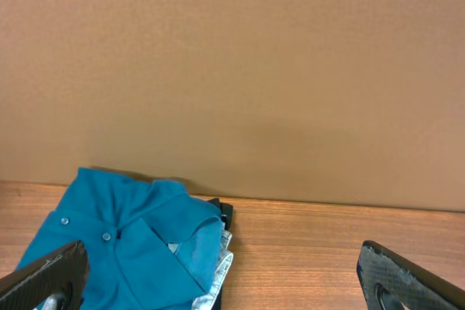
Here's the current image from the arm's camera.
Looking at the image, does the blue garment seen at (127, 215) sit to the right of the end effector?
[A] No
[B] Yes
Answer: A
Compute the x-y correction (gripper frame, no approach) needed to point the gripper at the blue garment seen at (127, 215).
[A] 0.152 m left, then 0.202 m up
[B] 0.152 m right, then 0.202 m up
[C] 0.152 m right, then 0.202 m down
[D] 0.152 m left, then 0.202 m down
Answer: D
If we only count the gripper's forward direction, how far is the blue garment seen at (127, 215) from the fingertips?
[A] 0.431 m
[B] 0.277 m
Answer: B
